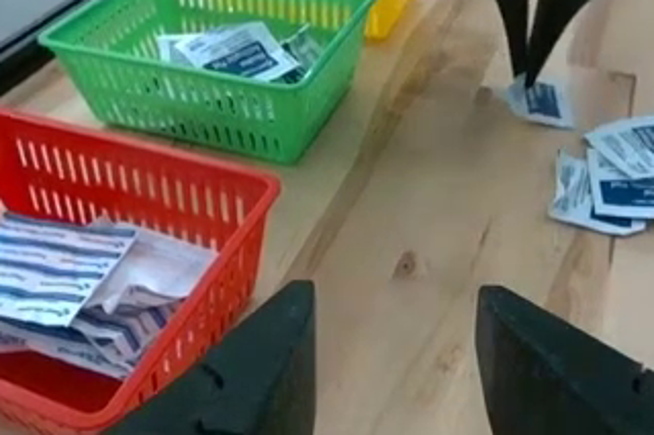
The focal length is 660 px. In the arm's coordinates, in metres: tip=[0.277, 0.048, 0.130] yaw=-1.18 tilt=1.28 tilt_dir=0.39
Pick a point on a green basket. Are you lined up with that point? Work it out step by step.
Green basket: pixel (225, 111)
Going straight down, the gripper lands: below the picture
Error right in the picture ~ -0.068 m
Error up in the picture ~ 0.210 m
Picture right, in the arm's axes = (cos(yaw), sin(yaw)) = (cos(-1.18), sin(-1.18)) = (0.381, -0.925)
Picture up, in the arm's axes = (-sin(yaw), cos(yaw)) = (0.925, 0.381)
Move = error right * picture right + error up * picture up = -0.068 * (0.381, -0.925) + 0.210 * (0.925, 0.381) = (0.168, 0.143) m
Target = tip + move = (0.277, 0.048) + (0.168, 0.143) = (0.445, 0.191) m
Length of the move = sqrt(0.168**2 + 0.143**2) = 0.221 m
Lined up (within 0.02 m)? 0.221 >= 0.02, so no
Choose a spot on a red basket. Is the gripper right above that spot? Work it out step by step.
Red basket: pixel (39, 168)
Going straight down, the gripper lands: below the picture
Error right in the picture ~ -0.146 m
Error up in the picture ~ 0.165 m
Picture right, in the arm's axes = (cos(yaw), sin(yaw)) = (cos(-1.18), sin(-1.18)) = (0.381, -0.925)
Picture up, in the arm's axes = (-sin(yaw), cos(yaw)) = (0.925, 0.381)
Move = error right * picture right + error up * picture up = -0.146 * (0.381, -0.925) + 0.165 * (0.925, 0.381) = (0.097, 0.198) m
Target = tip + move = (0.277, 0.048) + (0.097, 0.198) = (0.374, 0.246) m
Length of the move = sqrt(0.097**2 + 0.198**2) = 0.220 m
Lined up (within 0.02 m)? 0.220 >= 0.02, so no
